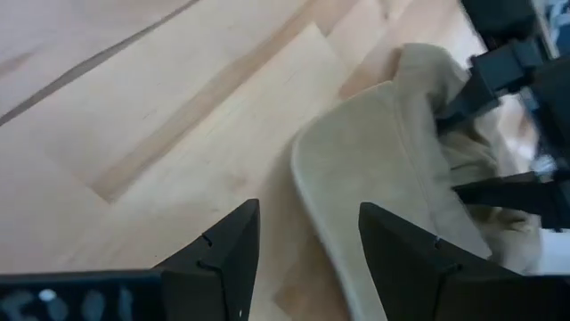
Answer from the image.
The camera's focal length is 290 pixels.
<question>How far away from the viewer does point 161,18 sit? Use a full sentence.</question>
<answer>In camera coordinates, point 161,18 has a depth of 13.6 centimetres.</answer>
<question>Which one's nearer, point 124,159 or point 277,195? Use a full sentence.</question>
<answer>Of point 124,159 and point 277,195, nearest the camera position is point 124,159.</answer>
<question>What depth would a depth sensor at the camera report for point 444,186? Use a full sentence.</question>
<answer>In camera coordinates, point 444,186 has a depth of 20.2 centimetres.</answer>
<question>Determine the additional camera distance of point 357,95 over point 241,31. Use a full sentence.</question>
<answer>The camera's distance to point 357,95 is greater than its distance to point 241,31 by 3.2 centimetres.</answer>
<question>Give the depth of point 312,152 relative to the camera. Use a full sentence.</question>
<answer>Relative to the camera, point 312,152 sits at a depth of 17.1 centimetres.</answer>
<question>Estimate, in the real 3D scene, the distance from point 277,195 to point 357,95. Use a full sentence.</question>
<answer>Taking depth into account, point 277,195 and point 357,95 are 8.8 centimetres apart.</answer>
